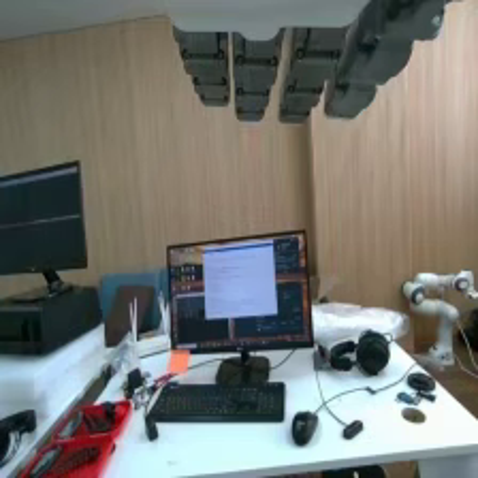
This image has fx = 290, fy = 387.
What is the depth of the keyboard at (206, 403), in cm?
96.5
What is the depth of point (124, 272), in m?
2.725
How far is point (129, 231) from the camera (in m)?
2.720
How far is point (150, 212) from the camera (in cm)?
271.4
